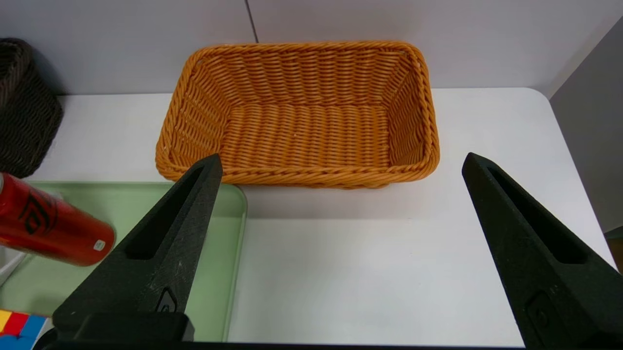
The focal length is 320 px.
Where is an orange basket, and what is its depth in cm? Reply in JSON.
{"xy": [310, 112], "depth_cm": 44.6}
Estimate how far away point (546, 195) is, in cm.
37.5
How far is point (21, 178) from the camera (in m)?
0.433
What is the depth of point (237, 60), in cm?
41.2
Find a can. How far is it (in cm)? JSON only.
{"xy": [48, 229], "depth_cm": 29.2}
